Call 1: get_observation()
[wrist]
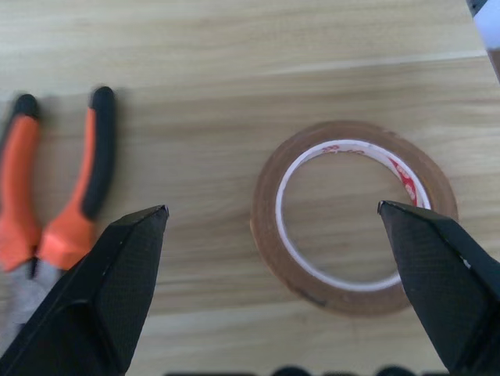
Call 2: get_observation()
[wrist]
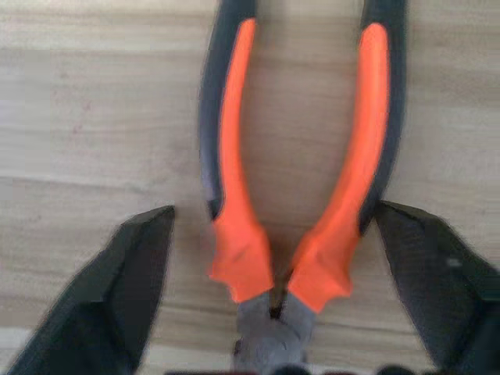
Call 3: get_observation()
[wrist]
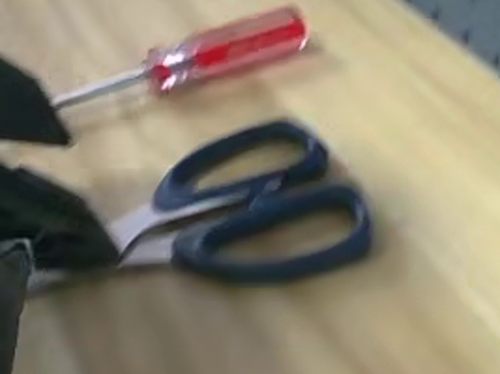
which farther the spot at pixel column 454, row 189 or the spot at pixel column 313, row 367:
the spot at pixel column 454, row 189
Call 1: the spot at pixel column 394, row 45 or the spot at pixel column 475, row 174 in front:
the spot at pixel column 475, row 174
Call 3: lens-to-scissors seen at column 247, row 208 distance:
29.4 centimeters
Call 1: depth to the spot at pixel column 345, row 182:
18.3 centimeters
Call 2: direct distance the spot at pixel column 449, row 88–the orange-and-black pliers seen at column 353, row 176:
5.2 centimeters
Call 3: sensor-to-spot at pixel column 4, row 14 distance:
42.6 centimeters
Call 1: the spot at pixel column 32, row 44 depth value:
21.0 centimeters
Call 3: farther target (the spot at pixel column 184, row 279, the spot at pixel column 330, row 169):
the spot at pixel column 330, row 169
